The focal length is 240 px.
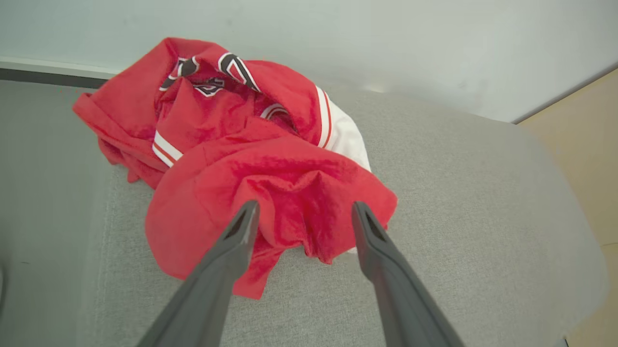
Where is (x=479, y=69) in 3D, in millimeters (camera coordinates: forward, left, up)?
(575, -432, 309)

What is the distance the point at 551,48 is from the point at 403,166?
0.568 m

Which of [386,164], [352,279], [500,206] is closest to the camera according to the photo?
[352,279]

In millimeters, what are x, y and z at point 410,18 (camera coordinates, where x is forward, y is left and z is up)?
(459, -205, 349)

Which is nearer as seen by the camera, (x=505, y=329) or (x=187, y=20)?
(x=505, y=329)

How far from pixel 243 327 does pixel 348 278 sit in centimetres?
11.0

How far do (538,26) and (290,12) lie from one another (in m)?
0.527

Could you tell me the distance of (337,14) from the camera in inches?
17.69

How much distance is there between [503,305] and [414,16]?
1.720 ft

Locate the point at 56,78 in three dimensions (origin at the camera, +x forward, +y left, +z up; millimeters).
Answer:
(521, 589, 267)

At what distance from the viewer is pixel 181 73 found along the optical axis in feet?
0.553

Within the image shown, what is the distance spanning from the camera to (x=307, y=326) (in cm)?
22.0

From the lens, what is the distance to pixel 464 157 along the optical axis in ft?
1.275

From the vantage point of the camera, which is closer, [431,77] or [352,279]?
[352,279]

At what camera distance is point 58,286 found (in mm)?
426

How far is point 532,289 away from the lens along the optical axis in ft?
1.043

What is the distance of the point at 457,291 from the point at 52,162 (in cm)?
79.1

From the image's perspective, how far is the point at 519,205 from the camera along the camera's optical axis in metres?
0.385

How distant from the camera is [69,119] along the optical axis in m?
0.533

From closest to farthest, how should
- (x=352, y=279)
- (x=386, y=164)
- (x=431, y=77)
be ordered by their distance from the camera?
(x=352, y=279), (x=386, y=164), (x=431, y=77)

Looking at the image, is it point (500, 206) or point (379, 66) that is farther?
point (379, 66)

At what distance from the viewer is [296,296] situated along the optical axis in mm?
227

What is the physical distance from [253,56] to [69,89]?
1.542 feet
